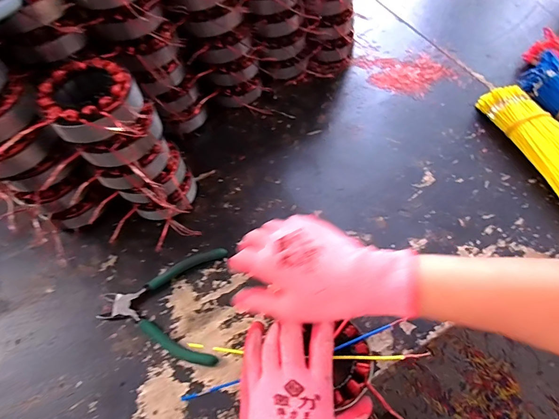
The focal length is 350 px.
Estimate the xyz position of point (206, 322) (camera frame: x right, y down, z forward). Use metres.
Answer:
(-0.083, 0.127, 0.391)

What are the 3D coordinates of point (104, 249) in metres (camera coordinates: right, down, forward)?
(-0.227, 0.051, 0.451)

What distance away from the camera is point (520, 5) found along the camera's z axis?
65.7 cm

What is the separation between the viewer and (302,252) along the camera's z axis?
11.16 inches

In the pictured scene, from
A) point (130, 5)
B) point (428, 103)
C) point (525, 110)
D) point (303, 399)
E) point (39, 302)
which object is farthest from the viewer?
point (428, 103)

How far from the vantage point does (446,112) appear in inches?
21.08

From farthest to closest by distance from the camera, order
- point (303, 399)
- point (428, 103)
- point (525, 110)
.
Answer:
point (428, 103)
point (525, 110)
point (303, 399)

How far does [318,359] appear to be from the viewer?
0.984 ft

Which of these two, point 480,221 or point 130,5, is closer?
point 130,5

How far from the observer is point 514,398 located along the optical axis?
0.815m

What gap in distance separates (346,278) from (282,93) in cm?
40.3

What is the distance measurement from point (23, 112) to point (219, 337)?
29.7 cm

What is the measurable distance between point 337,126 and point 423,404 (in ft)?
2.304

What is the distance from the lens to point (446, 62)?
0.585 m

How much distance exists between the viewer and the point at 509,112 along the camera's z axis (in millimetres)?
479

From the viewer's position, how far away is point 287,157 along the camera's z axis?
50.8cm

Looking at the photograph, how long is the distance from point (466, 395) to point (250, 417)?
2.520 ft

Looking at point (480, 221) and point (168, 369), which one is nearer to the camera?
point (168, 369)

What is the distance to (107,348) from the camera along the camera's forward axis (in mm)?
380

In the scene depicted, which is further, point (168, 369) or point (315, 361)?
point (168, 369)

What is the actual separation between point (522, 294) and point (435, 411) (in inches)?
28.74

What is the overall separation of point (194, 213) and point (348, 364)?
269 mm

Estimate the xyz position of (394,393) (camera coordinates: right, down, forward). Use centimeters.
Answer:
(27.5, 44.2, 83.1)
